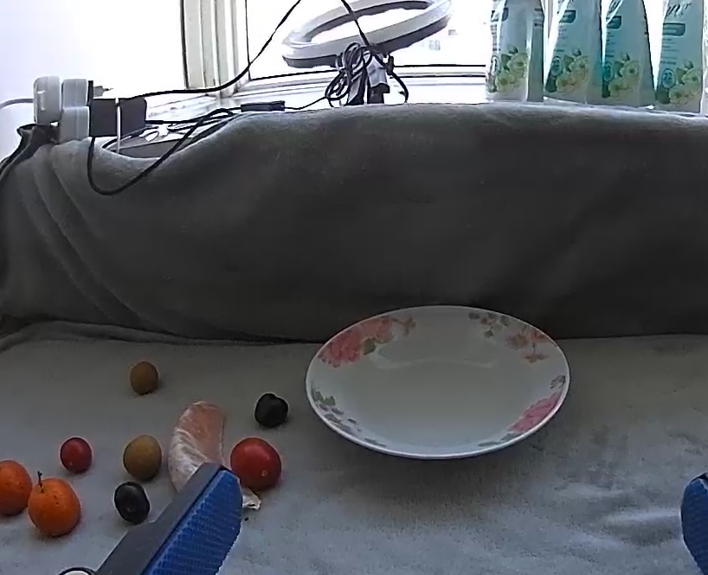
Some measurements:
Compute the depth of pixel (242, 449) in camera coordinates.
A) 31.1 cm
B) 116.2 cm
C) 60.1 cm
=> A) 31.1 cm
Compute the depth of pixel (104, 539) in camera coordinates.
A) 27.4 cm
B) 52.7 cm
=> A) 27.4 cm
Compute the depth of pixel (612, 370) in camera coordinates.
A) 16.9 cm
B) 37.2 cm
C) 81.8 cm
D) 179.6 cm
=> B) 37.2 cm
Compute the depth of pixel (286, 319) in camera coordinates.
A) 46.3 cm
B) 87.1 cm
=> A) 46.3 cm
